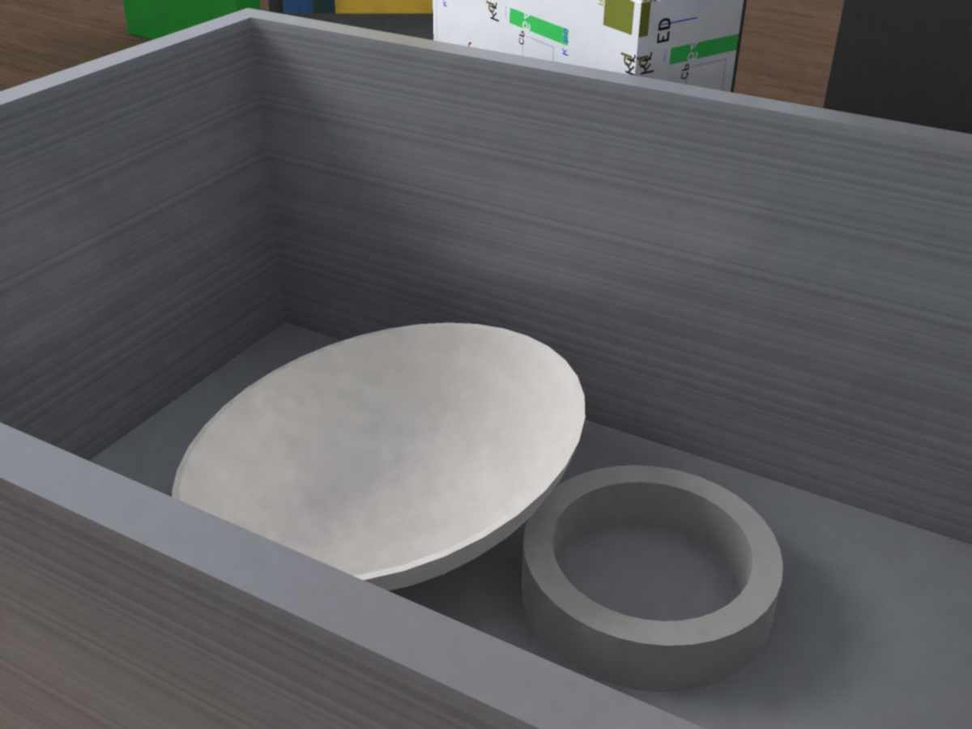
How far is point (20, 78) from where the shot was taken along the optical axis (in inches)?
122.06

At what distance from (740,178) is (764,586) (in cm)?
15.7

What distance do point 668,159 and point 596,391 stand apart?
12.4cm

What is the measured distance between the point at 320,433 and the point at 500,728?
32.4 cm

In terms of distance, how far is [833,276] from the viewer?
0.40 m

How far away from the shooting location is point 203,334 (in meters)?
0.52

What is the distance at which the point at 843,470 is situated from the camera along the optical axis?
0.44m

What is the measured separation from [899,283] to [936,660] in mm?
141

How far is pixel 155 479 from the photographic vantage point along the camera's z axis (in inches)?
18.13

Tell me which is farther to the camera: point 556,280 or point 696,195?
point 556,280

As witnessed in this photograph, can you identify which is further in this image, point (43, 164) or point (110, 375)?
point (110, 375)

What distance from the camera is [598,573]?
0.41 meters

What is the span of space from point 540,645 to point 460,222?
200 mm

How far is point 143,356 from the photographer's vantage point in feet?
1.59

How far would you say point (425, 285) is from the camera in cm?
51.1

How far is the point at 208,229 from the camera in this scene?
0.50 metres

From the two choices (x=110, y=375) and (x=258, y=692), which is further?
(x=110, y=375)

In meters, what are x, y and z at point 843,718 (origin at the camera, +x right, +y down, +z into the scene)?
(0.124, 0.123, 0.357)

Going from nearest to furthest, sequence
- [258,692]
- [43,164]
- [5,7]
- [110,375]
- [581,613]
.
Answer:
[258,692] < [581,613] < [43,164] < [110,375] < [5,7]

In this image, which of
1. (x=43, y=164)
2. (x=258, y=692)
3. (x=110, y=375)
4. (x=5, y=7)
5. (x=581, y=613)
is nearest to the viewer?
(x=258, y=692)

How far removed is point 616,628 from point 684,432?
140mm

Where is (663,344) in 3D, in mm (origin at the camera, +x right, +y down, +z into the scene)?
(79, -9, 459)

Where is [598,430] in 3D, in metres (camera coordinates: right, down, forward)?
(0.054, 0.032, 0.495)
